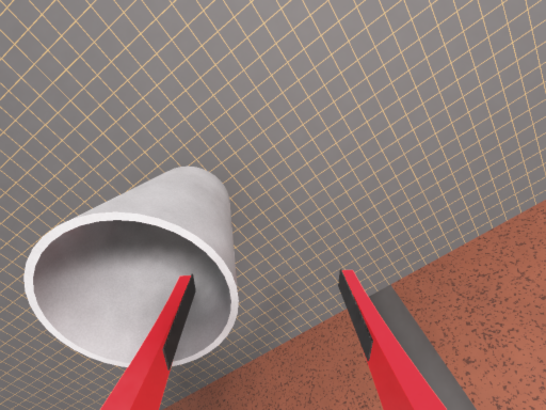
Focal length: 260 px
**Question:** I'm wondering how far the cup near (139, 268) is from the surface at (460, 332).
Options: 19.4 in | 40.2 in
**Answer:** 19.4 in

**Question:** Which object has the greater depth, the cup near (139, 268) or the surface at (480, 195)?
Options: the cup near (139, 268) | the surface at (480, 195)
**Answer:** the surface at (480, 195)

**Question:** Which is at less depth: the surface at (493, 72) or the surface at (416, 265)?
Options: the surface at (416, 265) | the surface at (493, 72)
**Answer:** the surface at (493, 72)

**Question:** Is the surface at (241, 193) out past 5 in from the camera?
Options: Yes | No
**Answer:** Yes

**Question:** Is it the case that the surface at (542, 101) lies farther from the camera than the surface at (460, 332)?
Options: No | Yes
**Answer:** No

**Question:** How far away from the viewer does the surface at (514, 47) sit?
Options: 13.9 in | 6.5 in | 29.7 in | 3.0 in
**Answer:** 6.5 in

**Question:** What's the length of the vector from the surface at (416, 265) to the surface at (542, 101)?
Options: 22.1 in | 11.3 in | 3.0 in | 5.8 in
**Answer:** 5.8 in

